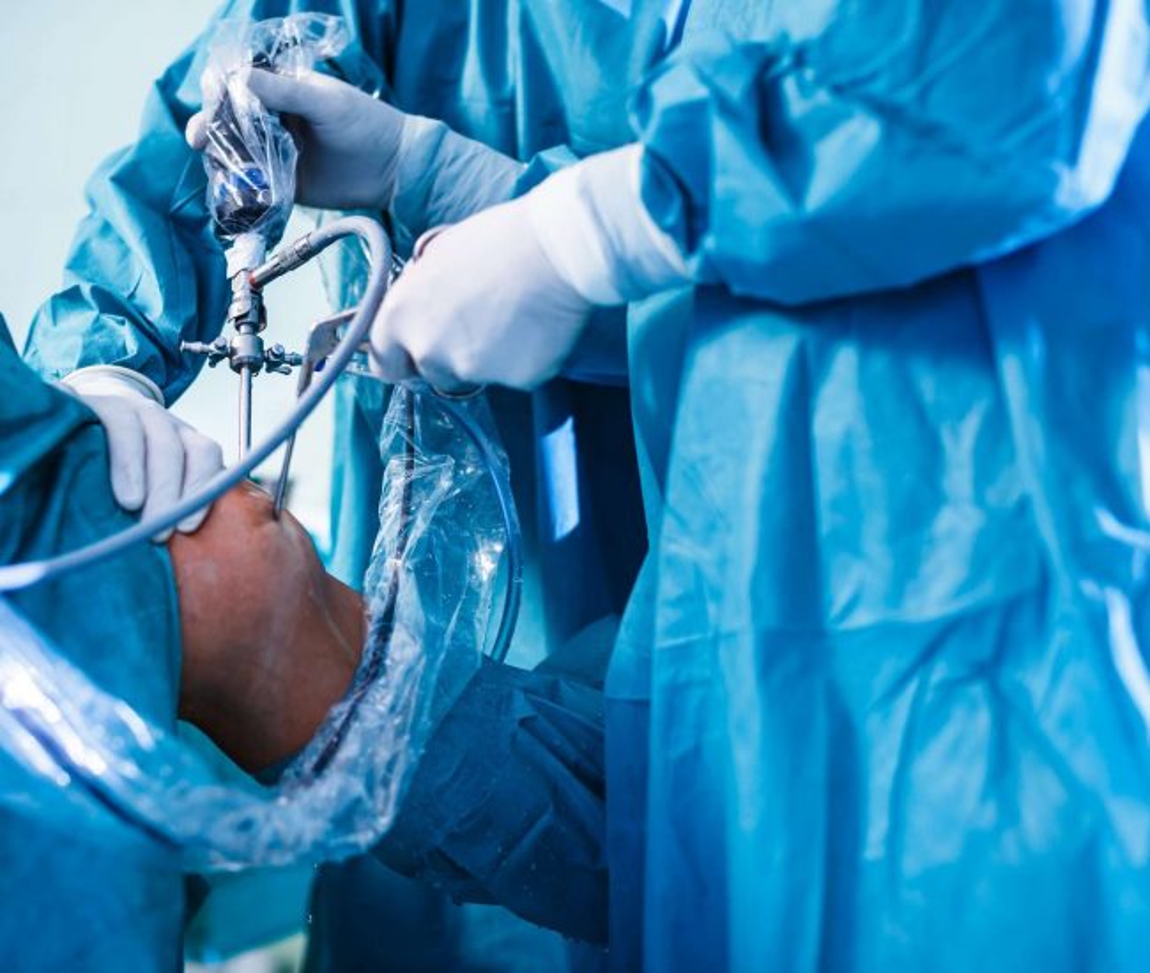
Q: Let me know the depth of the white surgical glove at (377, 153). Use centimeters. A rough figure will do. Reply in plain English.
A: The depth is 108 cm.
Q: What distance separates the plastic bag over camera at (253, 128) from the camera, in centimeters? A rough figure will do. Reply in plain English.
A: It's 99 cm away.
Q: Farther one, the surface at (259, 356) or the surface at (331, 827)? Reply in plain English.
A: The surface at (259, 356) is further.
